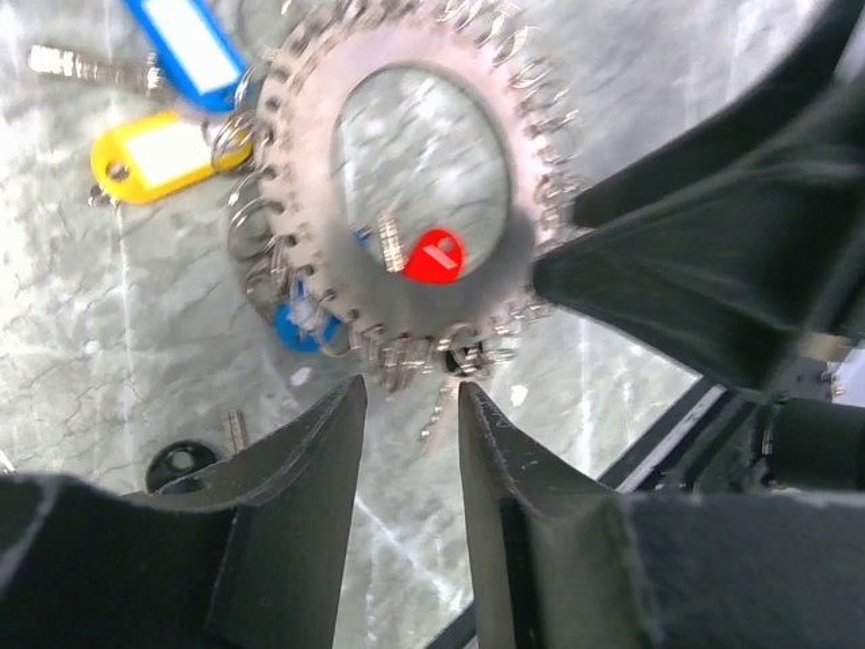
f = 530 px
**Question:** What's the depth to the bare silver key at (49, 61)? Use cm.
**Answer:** Looks like 14.7 cm.

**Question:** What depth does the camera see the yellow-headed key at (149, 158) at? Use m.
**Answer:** Roughly 0.160 m from the viewpoint.

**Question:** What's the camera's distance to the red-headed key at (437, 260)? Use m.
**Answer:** It's 0.217 m away.

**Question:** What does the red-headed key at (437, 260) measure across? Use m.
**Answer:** 0.022 m wide.

